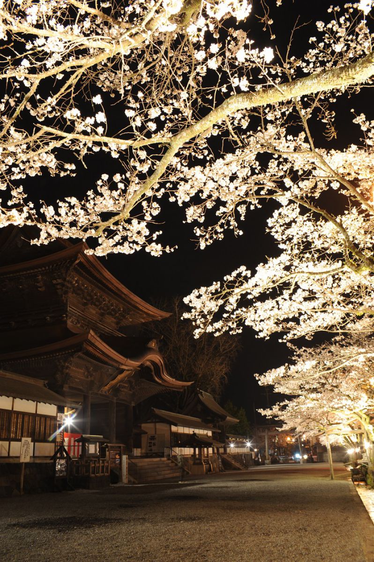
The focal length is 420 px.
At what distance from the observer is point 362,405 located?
14820 millimetres

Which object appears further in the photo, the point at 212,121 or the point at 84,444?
the point at 84,444

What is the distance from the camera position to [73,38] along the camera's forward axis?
15.8 ft

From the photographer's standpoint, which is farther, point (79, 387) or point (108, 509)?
point (79, 387)

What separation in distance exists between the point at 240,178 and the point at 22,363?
10167 mm

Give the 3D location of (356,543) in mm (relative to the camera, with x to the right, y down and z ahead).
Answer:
(2337, 3620, 5762)

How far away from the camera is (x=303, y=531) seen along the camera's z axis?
645 cm

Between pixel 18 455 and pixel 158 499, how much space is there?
196 inches

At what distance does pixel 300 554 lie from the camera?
5.07m

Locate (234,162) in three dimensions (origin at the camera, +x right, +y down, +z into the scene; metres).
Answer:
(0.87, -2.17, 7.70)

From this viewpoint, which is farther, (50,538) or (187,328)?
(187,328)

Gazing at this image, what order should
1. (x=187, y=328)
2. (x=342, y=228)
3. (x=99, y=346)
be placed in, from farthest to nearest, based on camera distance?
(x=187, y=328) > (x=99, y=346) > (x=342, y=228)

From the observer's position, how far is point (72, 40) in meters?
4.84

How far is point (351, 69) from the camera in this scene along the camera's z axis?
4719mm

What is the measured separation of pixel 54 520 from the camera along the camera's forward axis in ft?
24.4

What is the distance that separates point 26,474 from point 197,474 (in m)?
16.9

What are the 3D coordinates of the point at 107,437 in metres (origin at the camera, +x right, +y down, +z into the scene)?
(-3.48, 6.84, 18.33)

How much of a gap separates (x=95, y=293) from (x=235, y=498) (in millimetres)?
9634

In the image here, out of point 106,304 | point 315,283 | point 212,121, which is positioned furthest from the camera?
point 106,304

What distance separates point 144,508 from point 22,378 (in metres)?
7.05

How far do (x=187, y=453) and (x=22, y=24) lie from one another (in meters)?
29.1

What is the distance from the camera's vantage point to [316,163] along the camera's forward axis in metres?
8.52

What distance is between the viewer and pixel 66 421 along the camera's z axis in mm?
17625
